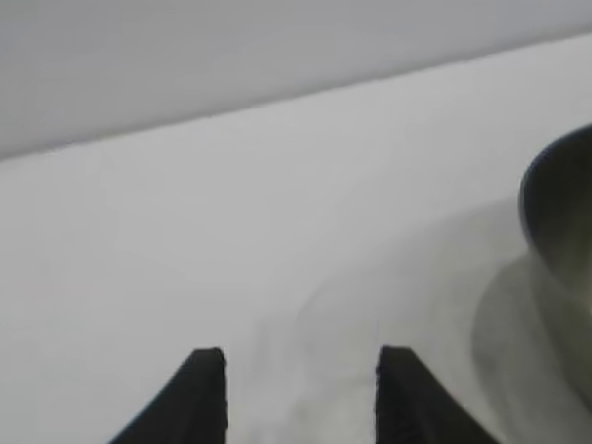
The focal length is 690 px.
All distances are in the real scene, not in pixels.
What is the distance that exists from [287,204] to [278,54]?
18.7 cm

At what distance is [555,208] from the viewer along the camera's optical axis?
1.158 ft

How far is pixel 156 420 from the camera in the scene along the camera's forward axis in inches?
3.65

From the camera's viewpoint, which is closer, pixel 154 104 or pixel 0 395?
pixel 0 395

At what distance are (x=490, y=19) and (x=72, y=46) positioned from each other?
0.36 metres

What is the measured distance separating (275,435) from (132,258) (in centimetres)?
15.5

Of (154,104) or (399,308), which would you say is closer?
(399,308)

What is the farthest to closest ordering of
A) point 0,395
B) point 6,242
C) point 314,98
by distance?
point 314,98
point 6,242
point 0,395

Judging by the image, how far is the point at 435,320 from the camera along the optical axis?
1.169 ft

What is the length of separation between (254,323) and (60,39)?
278mm

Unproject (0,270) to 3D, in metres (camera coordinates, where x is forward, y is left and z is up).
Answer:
(0.404, 0.172, -0.028)

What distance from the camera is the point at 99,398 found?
0.33 meters

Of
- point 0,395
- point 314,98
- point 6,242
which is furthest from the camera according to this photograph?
point 314,98

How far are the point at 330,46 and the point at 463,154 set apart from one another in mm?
181

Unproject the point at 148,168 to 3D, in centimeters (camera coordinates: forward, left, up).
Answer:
(48.6, 10.3, 3.7)

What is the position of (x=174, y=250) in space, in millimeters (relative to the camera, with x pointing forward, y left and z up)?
(414, 73, -17)

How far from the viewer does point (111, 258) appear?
16.22 inches

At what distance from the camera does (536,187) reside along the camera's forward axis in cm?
34.1

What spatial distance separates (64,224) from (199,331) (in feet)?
0.45

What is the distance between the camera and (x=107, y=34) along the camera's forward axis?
0.52 m

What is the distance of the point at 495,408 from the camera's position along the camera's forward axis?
1.028 ft

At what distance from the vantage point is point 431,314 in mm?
360

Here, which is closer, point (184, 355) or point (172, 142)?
point (184, 355)
